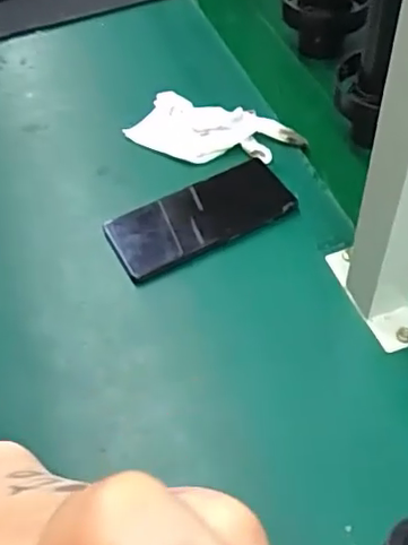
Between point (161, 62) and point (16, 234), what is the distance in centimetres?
25.6

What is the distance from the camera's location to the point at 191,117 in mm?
634

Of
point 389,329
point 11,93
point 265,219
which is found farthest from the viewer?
point 11,93

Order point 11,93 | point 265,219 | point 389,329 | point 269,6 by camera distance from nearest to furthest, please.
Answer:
point 389,329 → point 265,219 → point 11,93 → point 269,6

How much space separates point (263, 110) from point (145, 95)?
0.125 metres

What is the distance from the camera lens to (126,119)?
25.25 inches

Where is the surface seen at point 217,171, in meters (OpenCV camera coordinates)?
(0.013, -0.096, 0.603)

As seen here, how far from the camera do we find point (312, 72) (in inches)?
28.39

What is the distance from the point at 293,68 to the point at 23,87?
0.304 meters

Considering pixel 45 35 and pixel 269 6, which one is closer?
pixel 45 35

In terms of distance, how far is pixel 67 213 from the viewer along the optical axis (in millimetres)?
578

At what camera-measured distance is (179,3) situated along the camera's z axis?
0.776 m

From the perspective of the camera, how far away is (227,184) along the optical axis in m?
0.579

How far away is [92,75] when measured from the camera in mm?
687

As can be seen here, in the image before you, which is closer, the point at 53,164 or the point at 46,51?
the point at 53,164

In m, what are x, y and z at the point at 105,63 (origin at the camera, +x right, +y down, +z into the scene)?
(-0.109, -0.230, 0.696)

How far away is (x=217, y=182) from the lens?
580 mm

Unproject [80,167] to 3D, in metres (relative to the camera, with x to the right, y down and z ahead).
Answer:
(-0.118, -0.101, 0.612)

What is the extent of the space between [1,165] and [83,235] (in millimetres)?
121

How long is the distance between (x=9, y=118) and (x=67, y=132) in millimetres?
70

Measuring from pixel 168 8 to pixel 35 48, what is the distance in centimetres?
17.0

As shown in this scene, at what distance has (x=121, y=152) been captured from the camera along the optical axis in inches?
24.46

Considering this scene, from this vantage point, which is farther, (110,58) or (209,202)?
(110,58)
